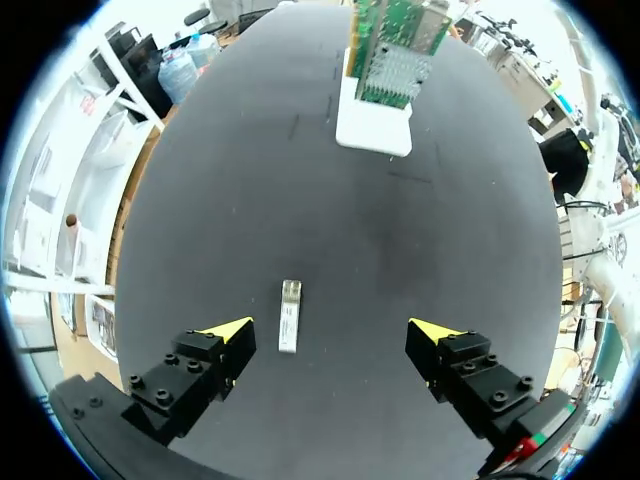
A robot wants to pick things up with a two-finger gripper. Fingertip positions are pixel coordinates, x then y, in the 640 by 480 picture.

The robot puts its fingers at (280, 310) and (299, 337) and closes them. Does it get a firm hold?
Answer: No

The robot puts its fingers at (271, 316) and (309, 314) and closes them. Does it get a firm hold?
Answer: Yes

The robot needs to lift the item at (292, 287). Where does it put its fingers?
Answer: [[268, 314], [313, 318]]

